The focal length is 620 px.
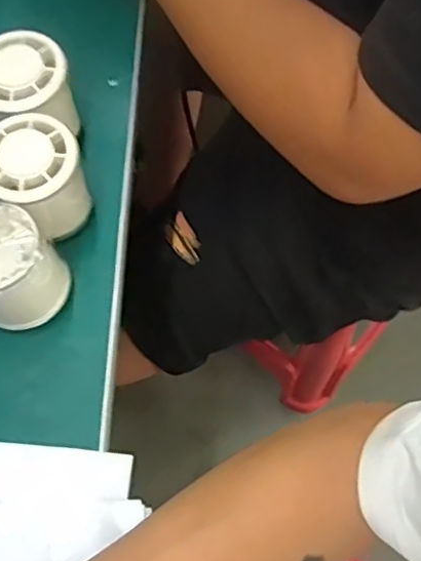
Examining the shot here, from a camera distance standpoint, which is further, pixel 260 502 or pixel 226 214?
pixel 226 214

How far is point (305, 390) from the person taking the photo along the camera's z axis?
1064 millimetres

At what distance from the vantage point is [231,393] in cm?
109.3

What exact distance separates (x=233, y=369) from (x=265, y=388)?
0.066 meters

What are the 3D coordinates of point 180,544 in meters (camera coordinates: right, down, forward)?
(-0.014, 0.123, 0.282)

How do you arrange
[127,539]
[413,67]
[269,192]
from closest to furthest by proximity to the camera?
[127,539]
[413,67]
[269,192]

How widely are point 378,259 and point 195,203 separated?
0.590ft

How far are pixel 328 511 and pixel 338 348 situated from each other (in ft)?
2.279

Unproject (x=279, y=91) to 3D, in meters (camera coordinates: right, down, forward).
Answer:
(0.041, -0.113, 0.385)

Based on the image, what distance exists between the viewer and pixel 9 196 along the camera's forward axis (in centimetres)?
34.1

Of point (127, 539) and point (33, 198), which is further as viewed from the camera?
point (33, 198)

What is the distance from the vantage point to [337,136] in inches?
14.94

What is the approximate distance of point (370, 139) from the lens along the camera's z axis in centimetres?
37.1

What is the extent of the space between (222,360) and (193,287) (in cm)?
50.0

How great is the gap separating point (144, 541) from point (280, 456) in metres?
0.082

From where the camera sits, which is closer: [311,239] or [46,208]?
[46,208]

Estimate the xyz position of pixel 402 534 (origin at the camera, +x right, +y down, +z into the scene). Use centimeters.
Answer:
(9.0, 12.0, 29.0)

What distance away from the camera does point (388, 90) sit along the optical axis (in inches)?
13.87

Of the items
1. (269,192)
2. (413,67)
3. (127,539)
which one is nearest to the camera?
(127,539)

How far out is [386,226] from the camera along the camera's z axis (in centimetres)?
57.3

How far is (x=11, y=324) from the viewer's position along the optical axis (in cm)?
36.9

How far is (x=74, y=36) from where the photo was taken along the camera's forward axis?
469 mm

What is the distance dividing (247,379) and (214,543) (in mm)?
820
